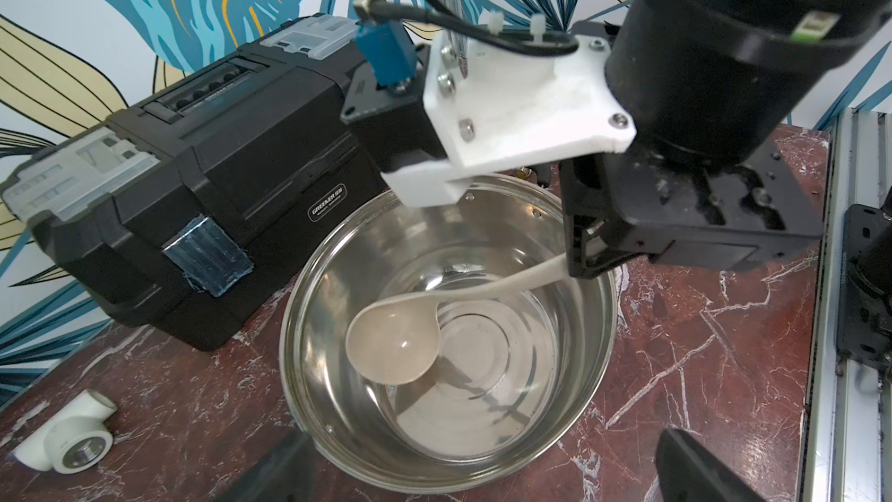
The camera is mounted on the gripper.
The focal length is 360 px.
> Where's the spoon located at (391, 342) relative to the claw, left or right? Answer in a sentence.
The answer is left.
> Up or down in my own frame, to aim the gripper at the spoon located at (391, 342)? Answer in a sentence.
Move the gripper down.
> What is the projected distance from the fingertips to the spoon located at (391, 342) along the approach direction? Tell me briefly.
7.7 inches or so.
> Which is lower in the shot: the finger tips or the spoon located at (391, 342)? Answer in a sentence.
In the shot, the finger tips appear lower than the spoon located at (391, 342).
